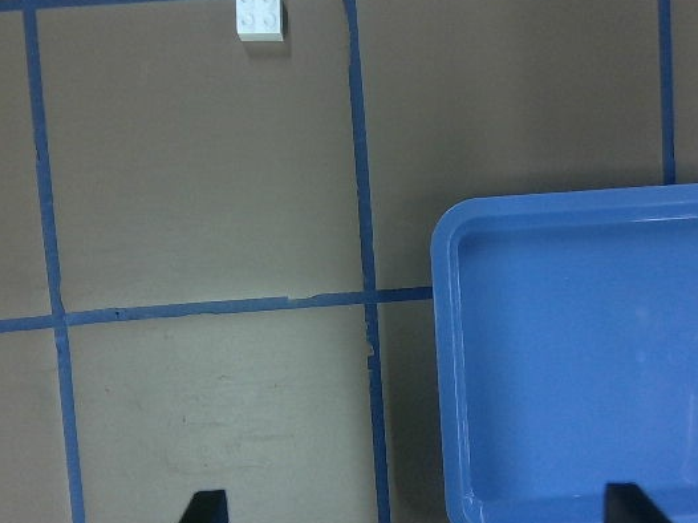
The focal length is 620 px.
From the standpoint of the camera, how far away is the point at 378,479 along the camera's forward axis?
0.48 metres

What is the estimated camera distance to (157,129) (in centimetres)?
47.4

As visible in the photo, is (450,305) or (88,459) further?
(88,459)

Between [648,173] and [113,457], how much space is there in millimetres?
474

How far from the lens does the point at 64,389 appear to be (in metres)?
0.48

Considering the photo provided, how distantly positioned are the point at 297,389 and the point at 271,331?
0.166 feet

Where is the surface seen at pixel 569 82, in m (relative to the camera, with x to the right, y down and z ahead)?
(0.171, -0.138, 0.476)

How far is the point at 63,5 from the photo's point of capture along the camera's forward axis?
0.47m

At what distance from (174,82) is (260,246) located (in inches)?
5.47

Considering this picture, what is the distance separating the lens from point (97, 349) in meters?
0.48

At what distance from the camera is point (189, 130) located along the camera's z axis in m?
0.47

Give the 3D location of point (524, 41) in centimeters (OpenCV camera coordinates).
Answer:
(13.5, -16.9, 47.5)

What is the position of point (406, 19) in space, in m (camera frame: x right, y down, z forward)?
(0.044, -0.184, 0.474)

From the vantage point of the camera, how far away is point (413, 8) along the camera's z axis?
474 mm

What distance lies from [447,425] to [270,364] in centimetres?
14.4

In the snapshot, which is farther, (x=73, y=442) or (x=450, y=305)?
(x=73, y=442)

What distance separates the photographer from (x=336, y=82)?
18.69 inches

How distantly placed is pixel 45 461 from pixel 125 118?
0.27 meters

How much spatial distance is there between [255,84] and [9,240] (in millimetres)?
222

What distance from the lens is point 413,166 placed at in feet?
1.56
